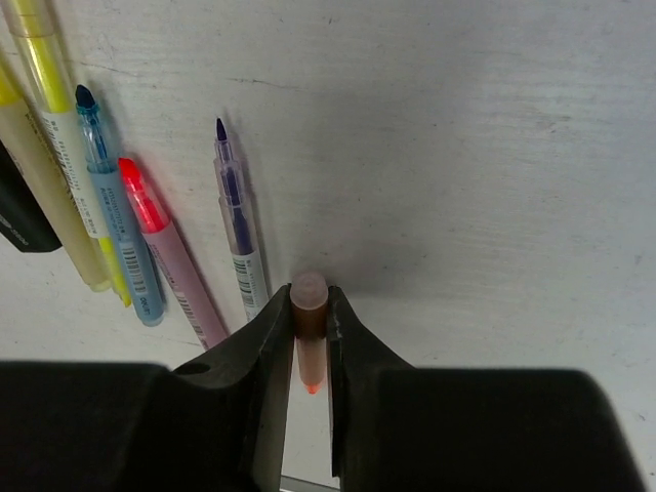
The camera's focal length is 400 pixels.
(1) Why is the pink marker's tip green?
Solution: It isn't green; it's red or pink.
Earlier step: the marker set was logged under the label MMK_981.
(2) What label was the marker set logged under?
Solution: The marker set was logged under MMK_981.
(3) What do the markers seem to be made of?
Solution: Plastic
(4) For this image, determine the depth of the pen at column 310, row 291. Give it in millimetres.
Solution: 131 mm
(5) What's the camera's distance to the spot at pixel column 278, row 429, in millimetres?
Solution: 99 mm
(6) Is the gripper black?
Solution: Yes, it is.
